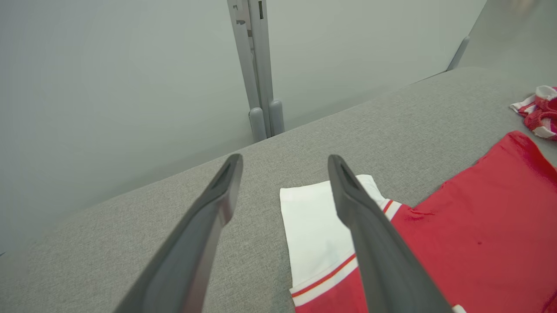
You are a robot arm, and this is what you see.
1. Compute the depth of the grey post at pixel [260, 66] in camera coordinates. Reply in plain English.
Close to 0.535 m.
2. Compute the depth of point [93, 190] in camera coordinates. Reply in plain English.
Close to 0.523 m.
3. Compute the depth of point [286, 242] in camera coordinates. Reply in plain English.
Close to 0.243 m.
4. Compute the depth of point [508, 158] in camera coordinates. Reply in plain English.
Close to 0.298 m.
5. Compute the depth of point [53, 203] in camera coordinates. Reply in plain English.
Close to 0.488 m.
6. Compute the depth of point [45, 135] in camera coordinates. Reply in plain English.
Close to 0.393 m.
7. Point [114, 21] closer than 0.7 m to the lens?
yes
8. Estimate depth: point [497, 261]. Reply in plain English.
I'd say 0.214 m.
